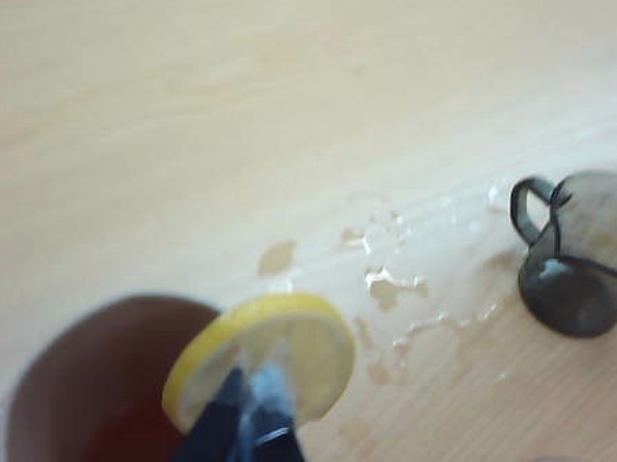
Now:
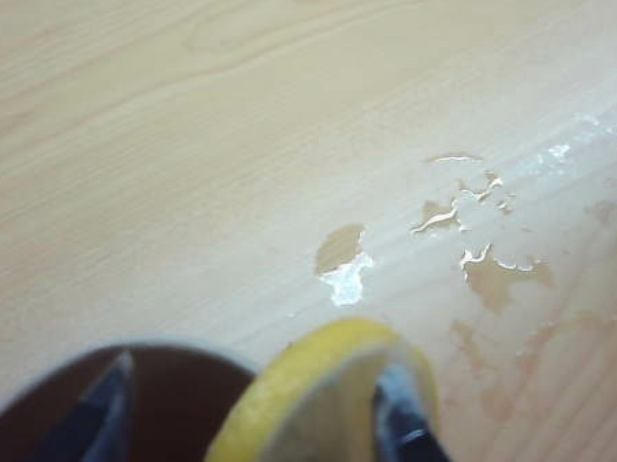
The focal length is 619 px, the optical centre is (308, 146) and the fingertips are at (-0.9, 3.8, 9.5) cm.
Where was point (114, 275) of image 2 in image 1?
[104, 262]
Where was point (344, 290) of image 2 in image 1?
[277, 287]
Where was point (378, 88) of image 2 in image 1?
[317, 139]
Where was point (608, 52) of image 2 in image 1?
[491, 131]
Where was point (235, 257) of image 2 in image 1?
[198, 258]
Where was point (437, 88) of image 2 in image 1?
[361, 144]
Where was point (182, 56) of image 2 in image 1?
[165, 96]
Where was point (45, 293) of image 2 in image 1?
[46, 272]
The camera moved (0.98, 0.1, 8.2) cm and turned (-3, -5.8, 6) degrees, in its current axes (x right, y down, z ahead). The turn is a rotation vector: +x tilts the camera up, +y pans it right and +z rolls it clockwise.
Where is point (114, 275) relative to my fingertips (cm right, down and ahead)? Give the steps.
Same point in image 1: (104, 262)
Lens distortion: small
Corrected for the turn = (104, 262) rotated by (3, 5.8, -6) degrees = (184, 243)
Shift in x = 184 − 114 = 70 px
Pixels from centre = 184 − 308 = -124 px
Depth = (focal length × move right − pixels from centre × move ahead) ÷ shift = (619 × 0.98 − (-124) × 8.2) ÷ 70 = (606.62 − (-1016.8)) ÷ 70 = 1623.42 ÷ 70 = 23.2 cm
Right of the camera = (x − centre x) × depth ÷ focal length = (114 − 308) × 23.2 ÷ 619 = -7.3 cm
Down from the camera = (y − centre y) × depth ÷ focal length = (275 − 146) × 23.2 ÷ 619 = 4.8 cm
Offset = (right, down, depth) − fingertips = (-7.3, 4.8, 23.2) − (-0.9, 3.8, 9.5) = (-6.4, 1.0, 13.7) cm
Between the fingers? no
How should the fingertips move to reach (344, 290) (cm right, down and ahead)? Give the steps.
Same point in image 1: (277, 287)
Lens distortion: small
Corrected for the turn = (277, 287) rotated by (3, 5.8, -6) degrees = (353, 253)
Shift in y = 253 − 290 = -37 px
Pixels from centre = 253 − 146 = 107 px
Depth = (focal length × move down − pixels from centre × move ahead) ÷ shift = (619 × 0.1 − 107 × 8.2) ÷ (-37) = (61.9 − 877.4) ÷ (-37) = -815.5 ÷ (-37) = 22.0 cm
Right of the camera = (x − centre x) × depth ÷ focal length = (344 − 308) × 22.0 ÷ 619 = 1.3 cm
Down from the camera = (y − centre y) × depth ÷ focal length = (290 − 146) × 22.0 ÷ 619 = 5.1 cm
Offset = (right, down, depth) − fingertips = (1.3, 5.1, 22.0) − (-0.9, 3.8, 9.5) = (2.2, 1.3, 12.5) cm
Between the fingers? no
